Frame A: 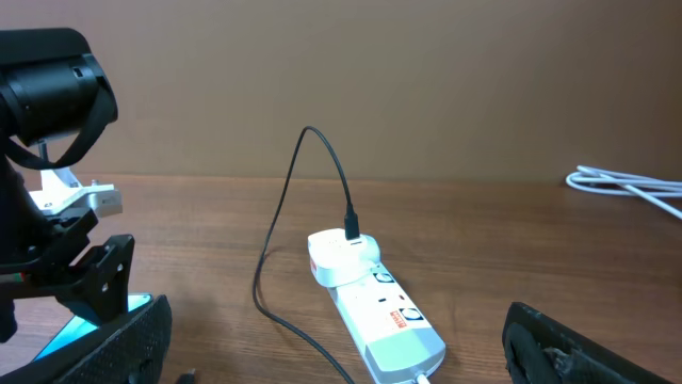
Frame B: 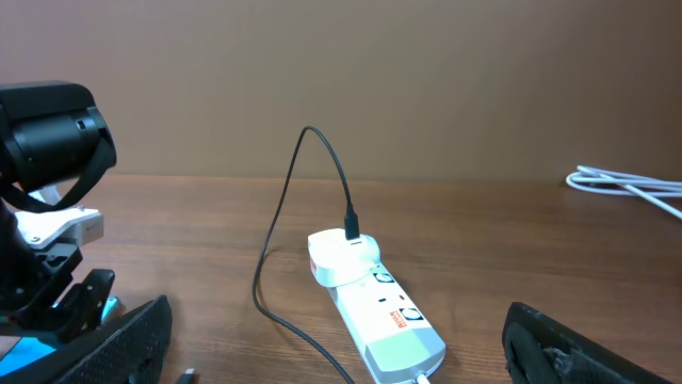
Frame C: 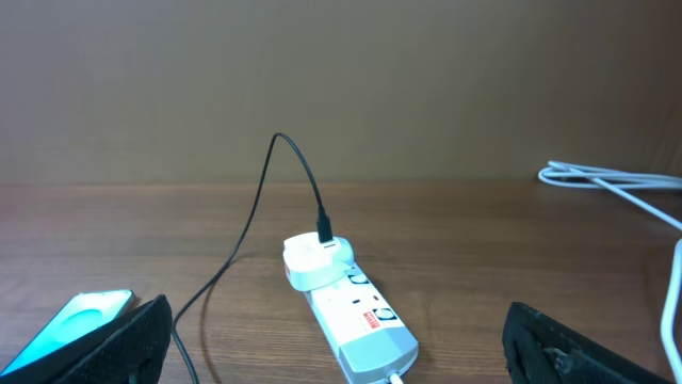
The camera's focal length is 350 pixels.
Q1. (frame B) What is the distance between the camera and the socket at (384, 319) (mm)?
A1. 302

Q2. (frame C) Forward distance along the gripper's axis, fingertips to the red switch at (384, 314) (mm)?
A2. 169

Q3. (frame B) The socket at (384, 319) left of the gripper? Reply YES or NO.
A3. NO

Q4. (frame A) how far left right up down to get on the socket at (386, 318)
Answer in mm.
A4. right by 42 and down by 157

